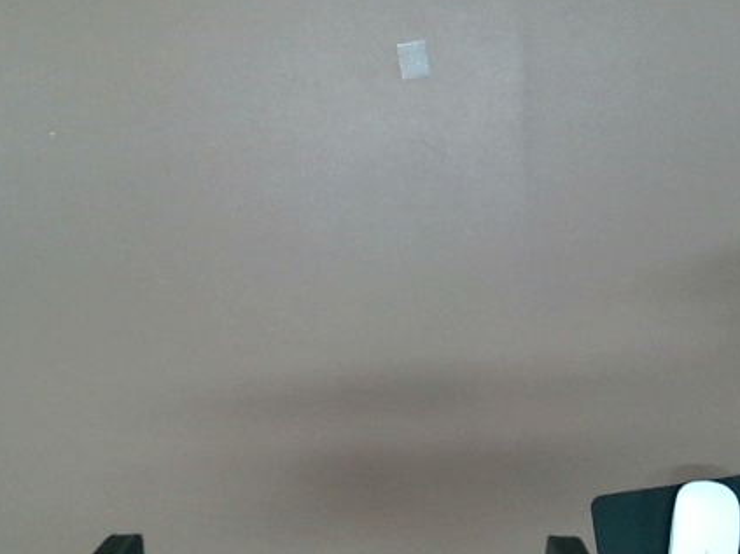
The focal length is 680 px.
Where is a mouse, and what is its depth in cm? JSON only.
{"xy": [704, 551], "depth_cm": 59.9}
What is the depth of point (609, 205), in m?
0.582
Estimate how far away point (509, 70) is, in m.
0.572
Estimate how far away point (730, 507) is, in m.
0.595
